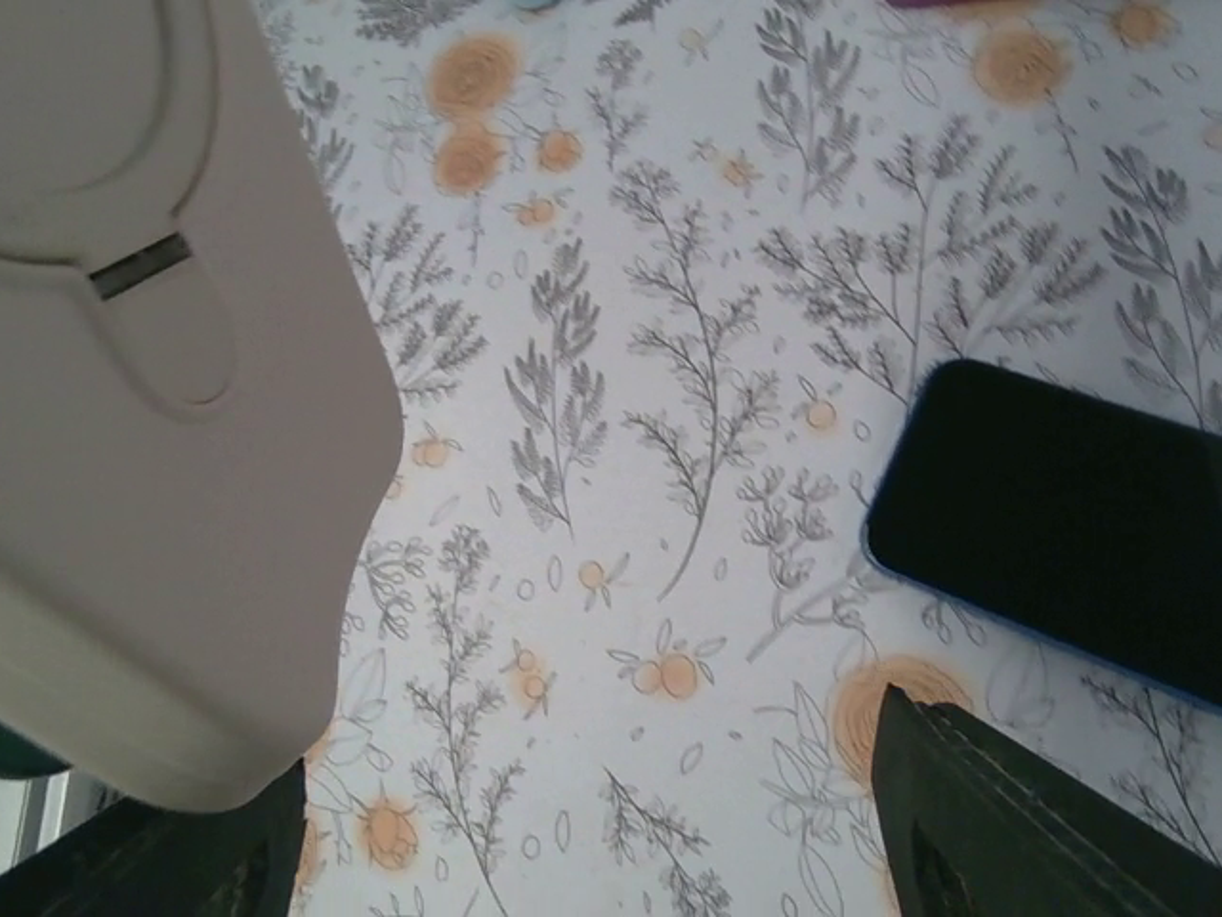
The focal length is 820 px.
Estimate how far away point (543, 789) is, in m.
0.254
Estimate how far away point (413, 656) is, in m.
0.277
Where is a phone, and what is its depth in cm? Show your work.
Location: (1184, 553)
Opposite edges: (1121, 668), (1214, 435)
Size in the image = sqrt((1214 - 1121)^2 + (668 - 435)^2) = 251 px
Actual size: about 7.0 cm
Depth = focal length * actual size / size in the image = 820 * 7.0 / 251 = 22.9 cm
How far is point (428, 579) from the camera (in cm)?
28.3
